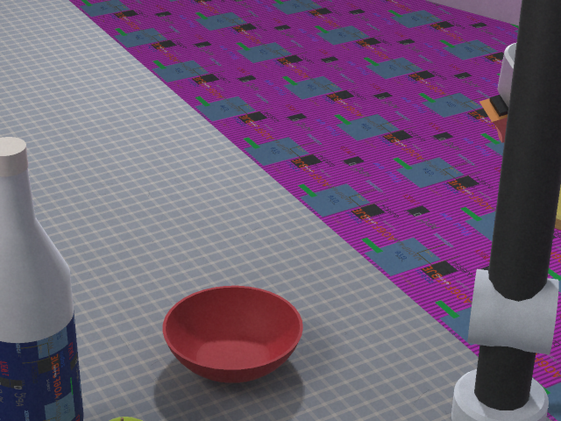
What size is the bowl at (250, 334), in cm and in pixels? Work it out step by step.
Real size ~ 12.8 cm
Endpoints: (163, 334), (301, 334)
Size in the image = 301 - 163 = 138 px
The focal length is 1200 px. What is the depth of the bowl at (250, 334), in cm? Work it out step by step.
Depth = focal length * real size / size in the image = 1200 * 12.8 / 138 = 111.3 cm
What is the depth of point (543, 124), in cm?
93.0
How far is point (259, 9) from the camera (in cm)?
396.9
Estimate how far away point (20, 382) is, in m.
0.944
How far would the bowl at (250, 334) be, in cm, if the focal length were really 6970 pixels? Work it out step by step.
Depth = focal length * real size / size in the image = 6970 * 12.8 / 138 = 646.5 cm
